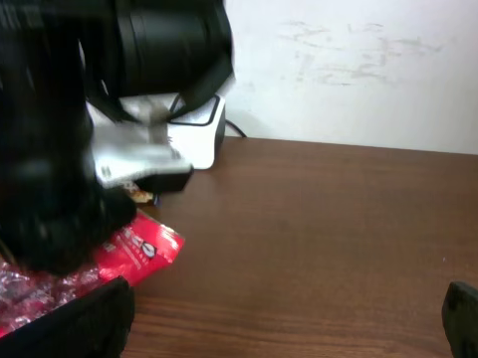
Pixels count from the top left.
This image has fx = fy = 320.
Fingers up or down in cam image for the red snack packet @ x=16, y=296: down
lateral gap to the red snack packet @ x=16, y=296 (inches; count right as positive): -7.9
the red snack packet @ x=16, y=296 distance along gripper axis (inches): 4.1
